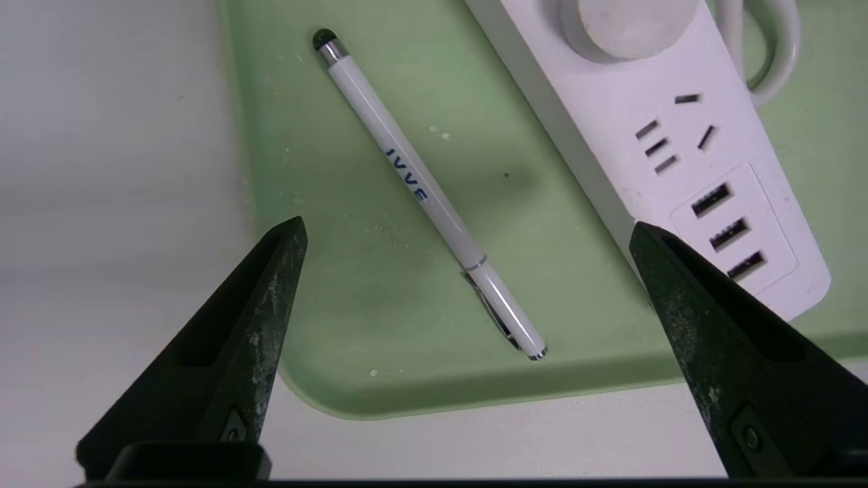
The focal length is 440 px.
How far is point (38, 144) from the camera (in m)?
0.14
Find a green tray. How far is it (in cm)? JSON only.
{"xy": [378, 360], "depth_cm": 17.1}
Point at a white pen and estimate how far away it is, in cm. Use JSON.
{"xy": [504, 309], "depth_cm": 16.6}
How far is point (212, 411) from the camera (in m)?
0.07
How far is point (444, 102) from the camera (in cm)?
15.1
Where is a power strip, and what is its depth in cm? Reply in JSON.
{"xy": [652, 124], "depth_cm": 13.0}
